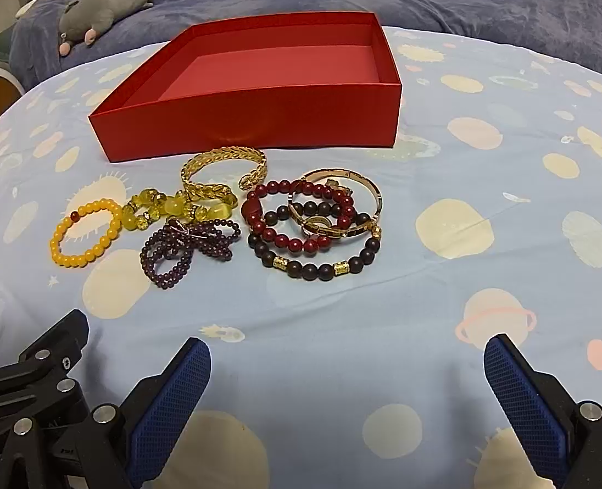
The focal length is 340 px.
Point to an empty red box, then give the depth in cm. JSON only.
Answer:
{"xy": [258, 120], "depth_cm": 22.5}

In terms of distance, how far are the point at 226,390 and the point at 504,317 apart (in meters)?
0.137

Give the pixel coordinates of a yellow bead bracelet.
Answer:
(58,246)

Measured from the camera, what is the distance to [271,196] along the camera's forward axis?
8.46 inches

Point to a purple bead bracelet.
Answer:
(165, 271)

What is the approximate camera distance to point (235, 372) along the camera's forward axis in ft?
0.472

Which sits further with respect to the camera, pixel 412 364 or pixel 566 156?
pixel 566 156

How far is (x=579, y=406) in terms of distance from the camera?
56 millimetres

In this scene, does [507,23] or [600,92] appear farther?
[507,23]

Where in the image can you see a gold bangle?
(313, 229)

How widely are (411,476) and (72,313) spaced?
0.550 ft

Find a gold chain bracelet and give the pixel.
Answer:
(215, 194)

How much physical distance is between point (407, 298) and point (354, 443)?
74mm

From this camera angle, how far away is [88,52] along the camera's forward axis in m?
0.864

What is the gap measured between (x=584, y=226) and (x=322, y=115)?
19.8 centimetres

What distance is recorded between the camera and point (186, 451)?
121mm

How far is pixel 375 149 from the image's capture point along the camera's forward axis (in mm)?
235

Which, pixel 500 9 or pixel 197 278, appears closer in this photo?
pixel 197 278

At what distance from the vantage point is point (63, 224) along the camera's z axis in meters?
0.216

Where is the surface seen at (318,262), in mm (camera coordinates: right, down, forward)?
(9, 10, 177)

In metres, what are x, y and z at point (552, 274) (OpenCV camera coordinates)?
(0.142, 0.017, 0.154)

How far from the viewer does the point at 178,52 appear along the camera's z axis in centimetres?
35.1
